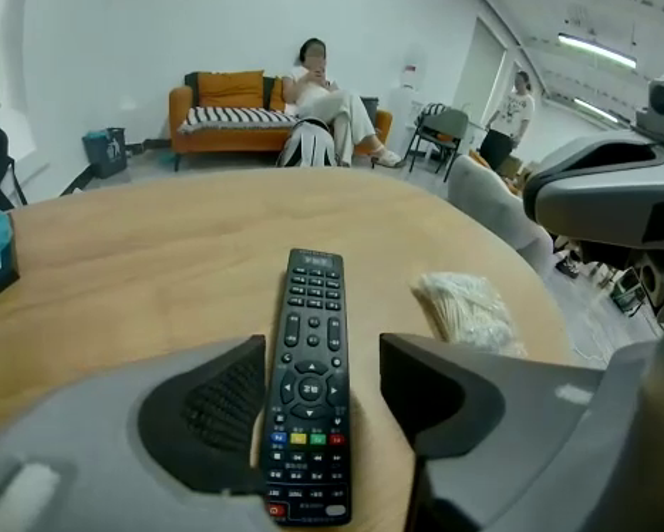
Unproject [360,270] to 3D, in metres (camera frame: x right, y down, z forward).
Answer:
(0.028, 0.005, 0.209)

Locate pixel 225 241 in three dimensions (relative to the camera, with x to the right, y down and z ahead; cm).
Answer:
(-10.5, -2.3, 19.5)

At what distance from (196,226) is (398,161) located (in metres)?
1.468

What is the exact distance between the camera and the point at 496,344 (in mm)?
154

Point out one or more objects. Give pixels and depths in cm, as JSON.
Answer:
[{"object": "black remote control", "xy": [309, 394], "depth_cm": 9.9}, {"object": "person", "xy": [324, 108], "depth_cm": 124.4}]

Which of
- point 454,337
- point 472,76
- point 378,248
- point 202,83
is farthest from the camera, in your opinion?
point 472,76

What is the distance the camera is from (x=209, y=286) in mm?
157

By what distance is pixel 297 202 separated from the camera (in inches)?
10.85

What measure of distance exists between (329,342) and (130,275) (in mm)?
170

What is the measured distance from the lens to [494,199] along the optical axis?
101.4 cm

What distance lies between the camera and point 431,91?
212.8 centimetres

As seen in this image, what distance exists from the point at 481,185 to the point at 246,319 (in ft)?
4.558

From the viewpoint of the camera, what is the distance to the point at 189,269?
0.161 m

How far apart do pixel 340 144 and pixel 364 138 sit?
18.5 centimetres

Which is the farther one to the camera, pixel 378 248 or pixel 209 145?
pixel 209 145

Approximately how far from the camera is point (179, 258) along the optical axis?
0.545 ft

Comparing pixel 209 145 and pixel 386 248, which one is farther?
pixel 209 145

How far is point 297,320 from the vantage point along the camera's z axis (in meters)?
0.131
